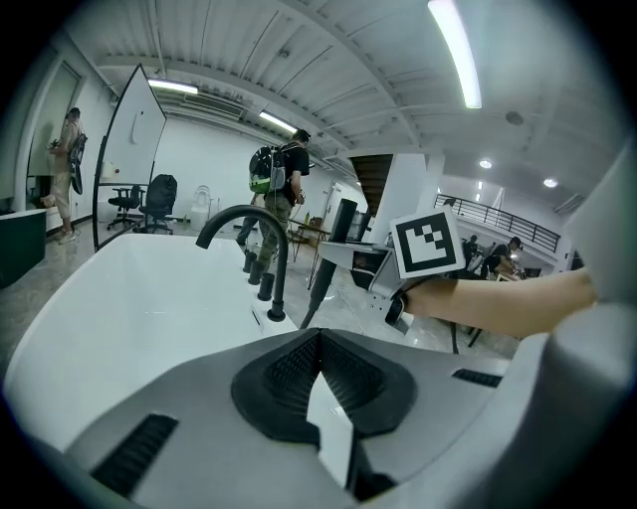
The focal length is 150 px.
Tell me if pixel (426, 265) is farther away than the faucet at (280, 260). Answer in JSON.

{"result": false}

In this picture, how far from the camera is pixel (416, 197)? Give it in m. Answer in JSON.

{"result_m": 3.01}

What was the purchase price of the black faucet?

The photo cannot show that.

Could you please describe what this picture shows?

A wide-angle view from a gripper shows a white basin with a black curved faucet, a forearm beside a device bearing a black-and-white square marker, and several people in a bright room with office chairs.

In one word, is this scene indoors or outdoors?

Indoors

